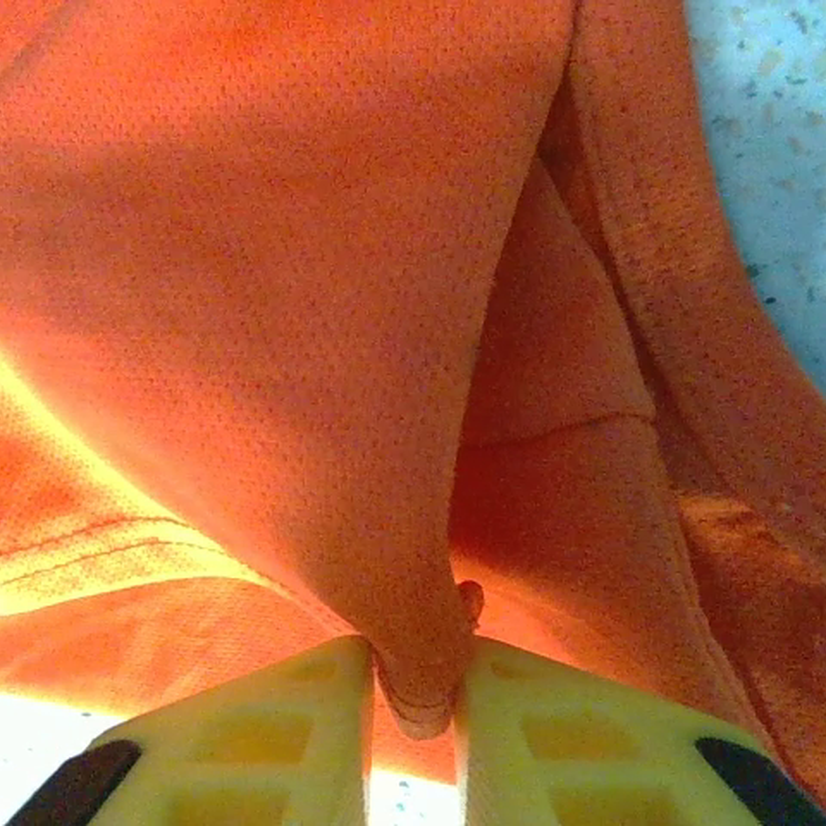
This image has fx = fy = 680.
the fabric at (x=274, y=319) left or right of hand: left
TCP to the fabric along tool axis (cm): 1.2
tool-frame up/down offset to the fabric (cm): up: 4.6
